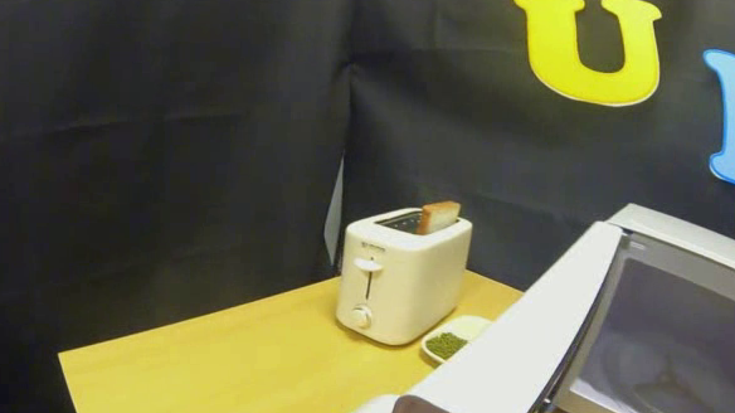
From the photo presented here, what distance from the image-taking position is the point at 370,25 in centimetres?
107.0

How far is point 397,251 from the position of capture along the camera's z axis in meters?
0.518

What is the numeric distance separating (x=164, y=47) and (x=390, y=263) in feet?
2.250

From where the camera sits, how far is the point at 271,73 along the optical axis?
3.011 feet

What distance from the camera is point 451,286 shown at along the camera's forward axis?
63.3 centimetres

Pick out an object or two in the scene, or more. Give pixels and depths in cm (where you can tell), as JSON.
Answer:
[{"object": "white microwave", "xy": [724, 349]}, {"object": "white toaster", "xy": [403, 273], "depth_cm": 51.8}, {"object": "light wooden table", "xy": [220, 388], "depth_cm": 38.5}, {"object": "microwave door", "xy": [496, 373]}]

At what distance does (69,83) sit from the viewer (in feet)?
2.031

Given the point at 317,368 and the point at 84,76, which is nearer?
the point at 317,368

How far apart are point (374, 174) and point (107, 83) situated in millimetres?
716

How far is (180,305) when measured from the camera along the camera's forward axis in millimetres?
890

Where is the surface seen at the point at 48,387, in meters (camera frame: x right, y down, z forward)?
(-0.736, 0.454, 0.655)

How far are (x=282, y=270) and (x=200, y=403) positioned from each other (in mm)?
724

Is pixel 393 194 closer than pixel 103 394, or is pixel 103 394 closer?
pixel 103 394

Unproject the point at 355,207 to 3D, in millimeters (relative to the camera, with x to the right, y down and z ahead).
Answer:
(-33, 1, 1192)

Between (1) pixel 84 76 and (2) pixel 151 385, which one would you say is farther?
(1) pixel 84 76

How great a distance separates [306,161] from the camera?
103.3 cm

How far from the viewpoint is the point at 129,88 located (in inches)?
28.00

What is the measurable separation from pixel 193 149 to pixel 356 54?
1.877 feet
